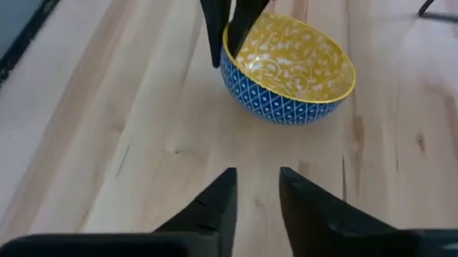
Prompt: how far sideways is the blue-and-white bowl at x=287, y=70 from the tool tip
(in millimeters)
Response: 39 mm right

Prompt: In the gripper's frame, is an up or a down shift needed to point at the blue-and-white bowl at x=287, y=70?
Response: up

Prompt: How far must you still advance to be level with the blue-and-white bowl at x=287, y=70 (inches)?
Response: 6.9 in

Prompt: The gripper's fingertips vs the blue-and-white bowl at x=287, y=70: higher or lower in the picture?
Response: lower

